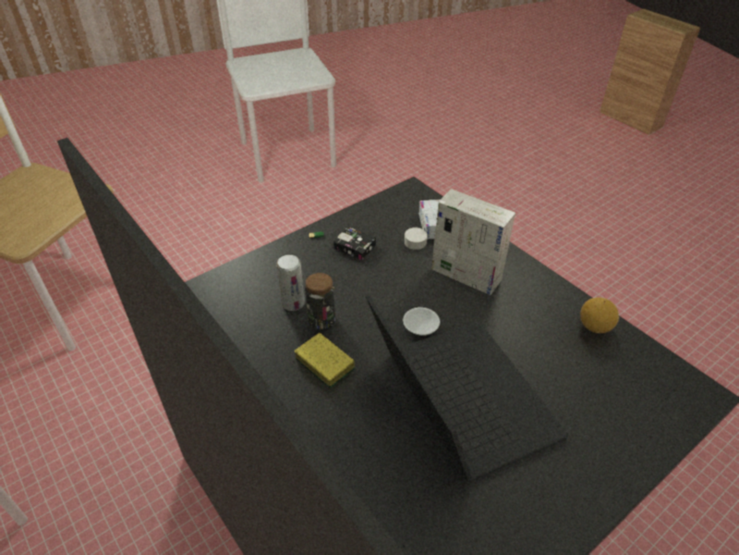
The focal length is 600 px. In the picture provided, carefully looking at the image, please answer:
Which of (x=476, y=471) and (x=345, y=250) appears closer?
(x=476, y=471)

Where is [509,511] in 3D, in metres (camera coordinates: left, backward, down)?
(-0.246, -1.063, 0.411)

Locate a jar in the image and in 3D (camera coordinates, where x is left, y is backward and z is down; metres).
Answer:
(320, 301), at (0.107, -1.303, 0.051)

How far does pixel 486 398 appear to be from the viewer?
1.22 m

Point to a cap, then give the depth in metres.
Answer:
(415,239), 1.564 metres

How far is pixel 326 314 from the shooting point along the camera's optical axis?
1336 mm

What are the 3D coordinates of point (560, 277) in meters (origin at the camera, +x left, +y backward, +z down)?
(-0.473, -1.497, 0.001)

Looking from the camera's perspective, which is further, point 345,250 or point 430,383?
point 345,250

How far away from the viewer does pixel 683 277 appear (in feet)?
8.20

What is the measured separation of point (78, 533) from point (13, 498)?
254 mm

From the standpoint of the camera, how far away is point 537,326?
138.1 cm

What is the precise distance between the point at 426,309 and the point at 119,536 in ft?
3.66

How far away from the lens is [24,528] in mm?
1728

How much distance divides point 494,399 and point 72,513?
4.327 feet

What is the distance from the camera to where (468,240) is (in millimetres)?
1390

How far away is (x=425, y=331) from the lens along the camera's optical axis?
4.469ft

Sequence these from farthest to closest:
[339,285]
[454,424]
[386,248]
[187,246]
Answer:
1. [187,246]
2. [386,248]
3. [339,285]
4. [454,424]

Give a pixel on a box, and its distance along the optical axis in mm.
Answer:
[355, 243], 1548 mm

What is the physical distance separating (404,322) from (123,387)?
1.21m

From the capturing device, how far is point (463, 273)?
146.2 cm

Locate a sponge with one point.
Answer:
(324,360)
